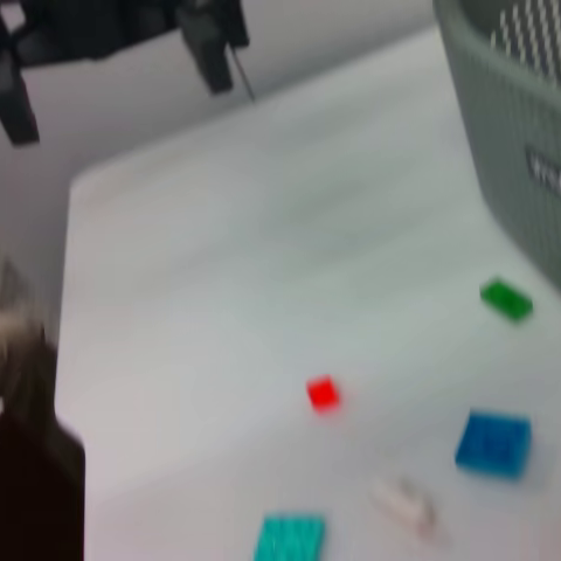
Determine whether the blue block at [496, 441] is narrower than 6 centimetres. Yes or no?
yes

